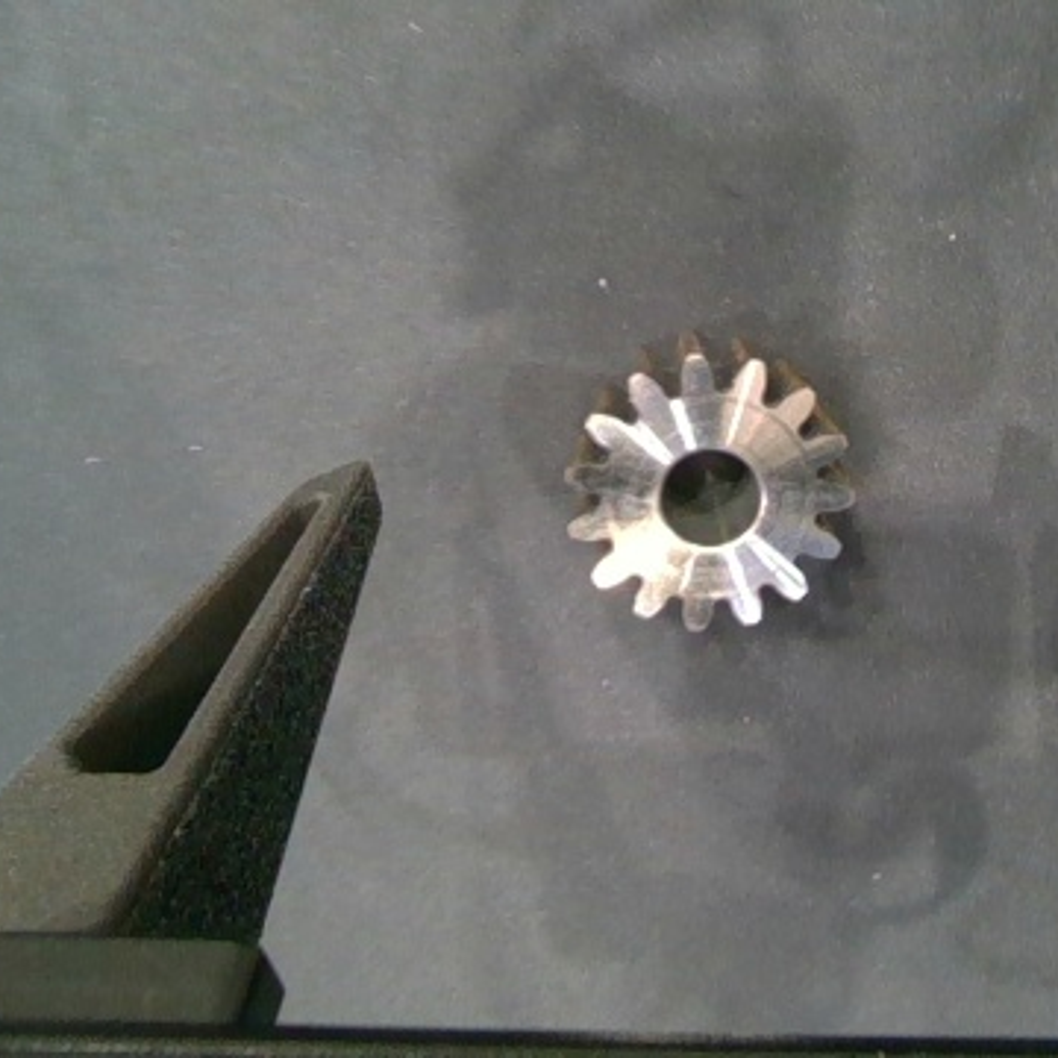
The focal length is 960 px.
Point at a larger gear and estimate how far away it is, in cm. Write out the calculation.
Pixel: (715, 495)
Edge pixels: (637, 576), (796, 388)
Size in pixels = sqrt((796 - 637)^2 + (576 - 388)^2) = 246 px
Real size: about 3.7 cm
Distance = focal length * real size / size in pixels = 960 * 3.7 / 246 = 14.4 cm
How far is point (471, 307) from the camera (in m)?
0.157
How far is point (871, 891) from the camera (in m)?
0.199
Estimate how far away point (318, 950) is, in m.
0.200
